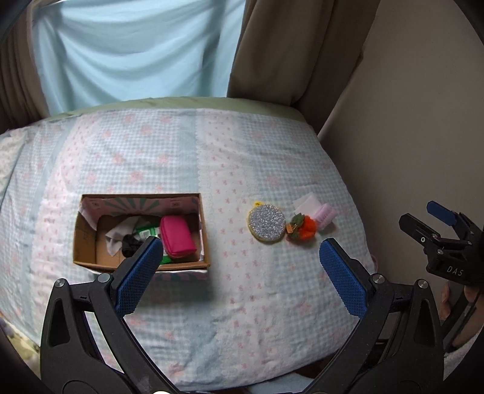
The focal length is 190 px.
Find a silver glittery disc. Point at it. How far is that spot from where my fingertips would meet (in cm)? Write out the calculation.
Where the fingertips would meet: at (242, 234), depth ≈ 13.1 cm
Silver glittery disc: at (266, 220), depth ≈ 49.8 cm
Forward = object depth - fingertip depth = 49.8 - 13.1 = 36.7 cm
Right of the fingertips ≈ 6.5 cm
Down from the fingertips ≈ 6.0 cm
Distance = sqrt(forward^2 + right^2 + down^2) = sqrt(36.7^2 + 6.5^2 + 6.0^2) = 37.8 cm
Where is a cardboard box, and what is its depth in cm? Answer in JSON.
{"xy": [101, 212], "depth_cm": 39.2}
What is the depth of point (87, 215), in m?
0.339
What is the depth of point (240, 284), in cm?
40.7
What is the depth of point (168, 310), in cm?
33.3
